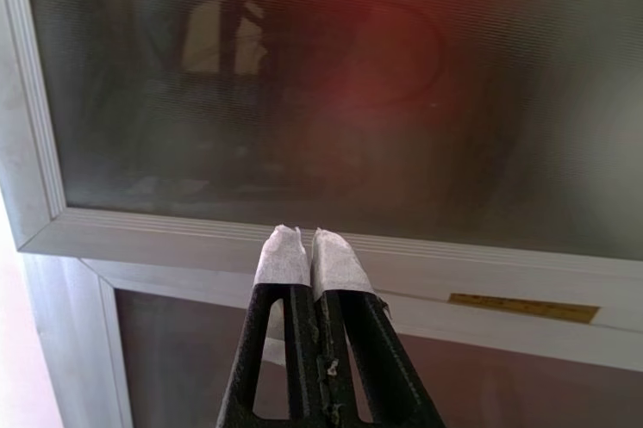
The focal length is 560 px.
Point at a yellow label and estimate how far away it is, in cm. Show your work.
Position in the image: (524, 307)
Opposite edges: (448, 300), (595, 315)
Size in pixels = √((595 − 448)² + (315 − 300)²) = 148 px
True size ≈ 10.0 cm
Distance = focal length × true size ÷ size in pixels = 560 × 10.0 ÷ 148 = 37.8 cm
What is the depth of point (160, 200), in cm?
40.6
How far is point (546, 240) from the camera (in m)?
0.364
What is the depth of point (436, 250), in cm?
37.9
